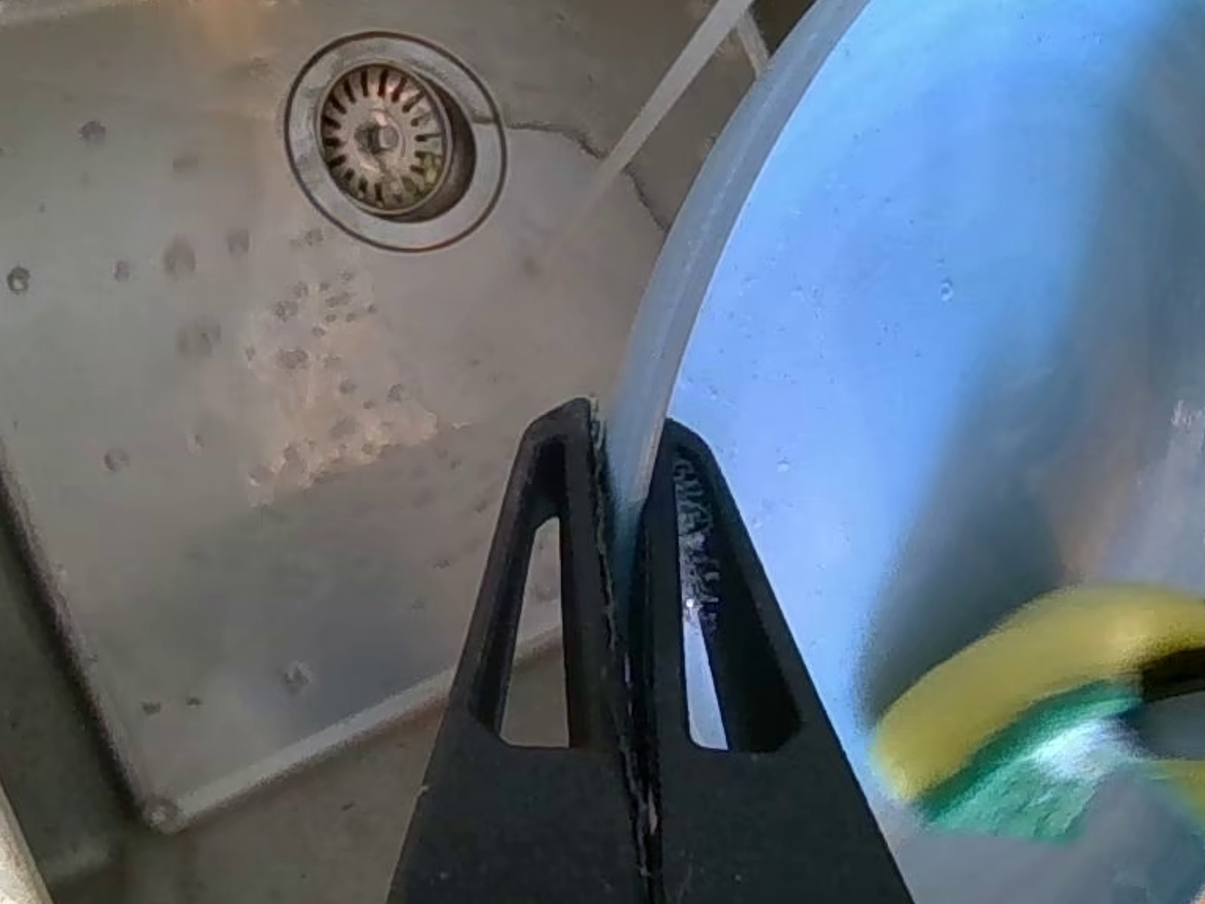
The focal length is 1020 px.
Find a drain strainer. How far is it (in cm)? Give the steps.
Location: (391, 123)
Edges: (288, 143), (501, 143)
Size in pixels = 501 − 288 = 213 px
Real size ≈ 11.6 cm
Distance = focal length × real size ÷ size in pixels = 1020 × 11.6 ÷ 213 = 55.5 cm
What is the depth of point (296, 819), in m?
0.443
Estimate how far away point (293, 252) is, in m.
0.507
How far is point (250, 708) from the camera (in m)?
0.473
